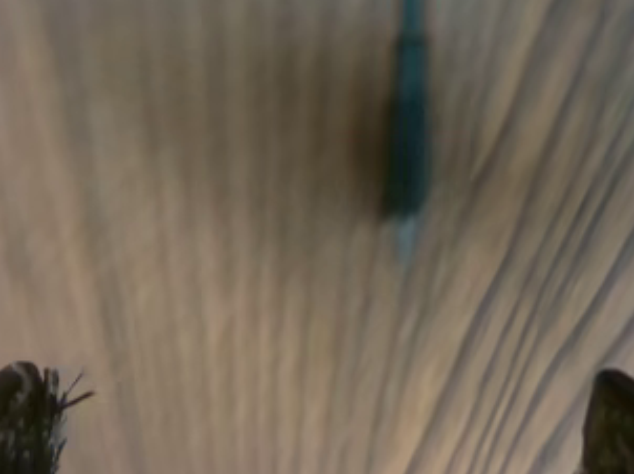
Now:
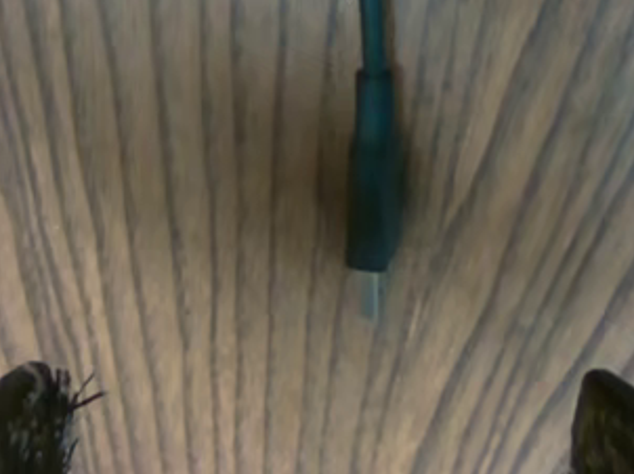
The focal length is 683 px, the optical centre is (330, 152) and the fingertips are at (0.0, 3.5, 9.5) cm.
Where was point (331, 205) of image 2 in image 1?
[367, 162]
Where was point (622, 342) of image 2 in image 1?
[629, 294]
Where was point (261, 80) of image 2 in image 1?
[306, 47]
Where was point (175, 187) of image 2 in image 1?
[225, 146]
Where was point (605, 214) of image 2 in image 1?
[615, 173]
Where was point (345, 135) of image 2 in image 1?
[381, 98]
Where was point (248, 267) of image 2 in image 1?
[289, 219]
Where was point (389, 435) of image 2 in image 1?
[413, 380]
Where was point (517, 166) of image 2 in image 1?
[536, 128]
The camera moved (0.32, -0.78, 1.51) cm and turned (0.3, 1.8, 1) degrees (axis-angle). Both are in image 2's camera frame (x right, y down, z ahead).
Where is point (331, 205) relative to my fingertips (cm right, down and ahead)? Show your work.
Same point in image 1: (367, 162)
Lens distortion: small
Without the rotation = (367, 162) rotated by (-0.3, -1.8, -1) degrees = (346, 165)
Disparity in y = 165 - 205 = -40 px
Pixels from centre = 165 - 152 = 13 px
Depth = (focal length × move down - pixels from centre × move ahead) / disparity = (683 × (-0.78) - 13 × 1.51) / (-40) = (-532.74 - 19.63) / (-40) = -552.37 / (-40) = 13.8 cm
Right of the camera = (x - centre x) × depth / focal length = (331 - 330) × 13.8 / 683 = 0.0 cm
Down from the camera = (y - centre y) × depth / focal length = (205 - 152) × 13.8 / 683 = 1.1 cm
Offset = (right, down, depth) - fingertips = (0.0, 1.1, 13.8) - (0.0, 3.5, 9.5) = (0.0, -2.4, 4.3) cm
If I closed now, would that point be between the fingertips? no
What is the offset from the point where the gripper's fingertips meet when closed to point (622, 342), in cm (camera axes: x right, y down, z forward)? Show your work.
Same point in image 1: (629, 294)
Lens distortion: small
Without the rotation = (629, 294) rotated by (-0.3, -1.8, -1) degrees = (606, 291)
Disparity in y = 291 - 342 = -51 px
Pixels from centre = 291 - 152 = 139 px
Depth = (focal length × move down - pixels from centre × move ahead) / disparity = (683 × (-0.78) - 139 × 1.51) / (-51) = (-532.74 - 209.89) / (-51) = -742.63 / (-51) = 14.6 cm
Right of the camera = (x - centre x) × depth / focal length = (622 - 330) × 14.6 / 683 = 6.2 cm
Down from the camera = (y - centre y) × depth / focal length = (342 - 152) × 14.6 / 683 = 4.1 cm
Offset = (right, down, depth) - fingertips = (6.2, 4.1, 14.6) - (0.0, 3.5, 9.5) = (6.2, 0.6, 5.1) cm
If I closed now, would that point be between the fingertips? no
